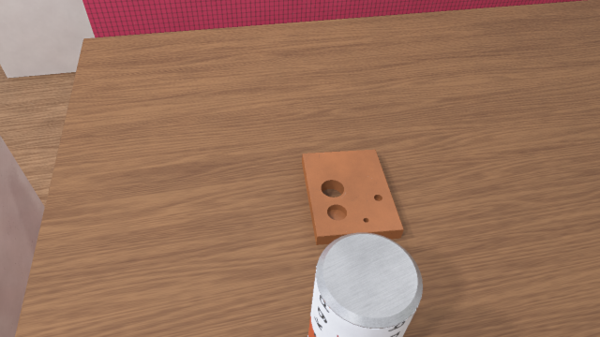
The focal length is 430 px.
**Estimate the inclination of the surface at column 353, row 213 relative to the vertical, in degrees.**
about 90 deg

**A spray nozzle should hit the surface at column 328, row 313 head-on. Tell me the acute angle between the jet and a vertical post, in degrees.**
about 89 deg

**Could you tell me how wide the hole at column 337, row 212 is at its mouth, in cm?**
about 2.0 centimetres

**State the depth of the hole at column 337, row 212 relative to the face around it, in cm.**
about 0.8 centimetres

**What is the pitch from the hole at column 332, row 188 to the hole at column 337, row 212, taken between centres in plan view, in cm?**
about 3.2 centimetres

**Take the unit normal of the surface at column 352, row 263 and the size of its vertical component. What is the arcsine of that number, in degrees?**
about 90 deg

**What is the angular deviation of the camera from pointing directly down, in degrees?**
about 44 deg

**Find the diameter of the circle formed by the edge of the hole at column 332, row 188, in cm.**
about 2.5 centimetres

